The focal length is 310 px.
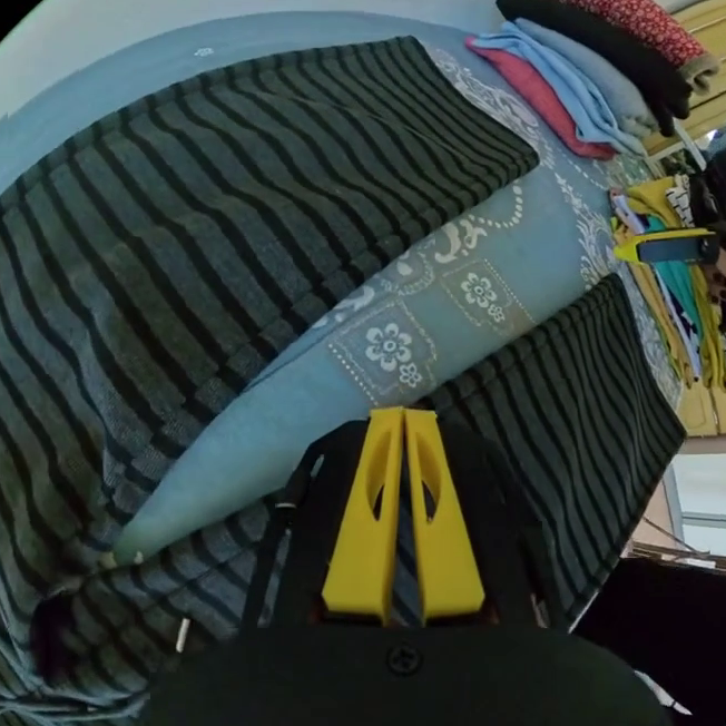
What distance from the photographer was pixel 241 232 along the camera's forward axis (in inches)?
8.40

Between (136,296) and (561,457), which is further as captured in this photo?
(561,457)

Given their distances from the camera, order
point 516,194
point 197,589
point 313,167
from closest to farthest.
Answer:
point 197,589
point 313,167
point 516,194

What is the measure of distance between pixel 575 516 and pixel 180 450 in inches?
14.71

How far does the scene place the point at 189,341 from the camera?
0.620ft

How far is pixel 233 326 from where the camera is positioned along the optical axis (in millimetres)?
202

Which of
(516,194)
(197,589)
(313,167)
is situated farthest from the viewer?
(516,194)

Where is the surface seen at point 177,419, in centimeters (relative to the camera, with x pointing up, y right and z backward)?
(-3.0, -11.7, -17.7)

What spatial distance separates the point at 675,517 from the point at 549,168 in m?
2.380

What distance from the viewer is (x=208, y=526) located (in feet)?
0.571

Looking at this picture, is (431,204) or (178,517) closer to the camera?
(178,517)

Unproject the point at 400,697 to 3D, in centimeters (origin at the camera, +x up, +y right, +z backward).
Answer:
(-5.4, 0.4, -3.2)

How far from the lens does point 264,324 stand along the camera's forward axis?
21.0cm

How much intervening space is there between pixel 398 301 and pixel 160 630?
0.318 meters

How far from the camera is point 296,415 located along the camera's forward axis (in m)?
0.221

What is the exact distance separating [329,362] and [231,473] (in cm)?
10.7

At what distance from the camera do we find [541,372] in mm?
284

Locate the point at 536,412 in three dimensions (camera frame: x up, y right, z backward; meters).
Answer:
(-0.043, 0.167, -0.271)

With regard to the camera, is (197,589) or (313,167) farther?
(313,167)

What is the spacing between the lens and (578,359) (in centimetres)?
31.1

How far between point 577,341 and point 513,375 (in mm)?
125

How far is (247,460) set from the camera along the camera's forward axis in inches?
8.01

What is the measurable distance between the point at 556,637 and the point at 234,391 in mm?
203
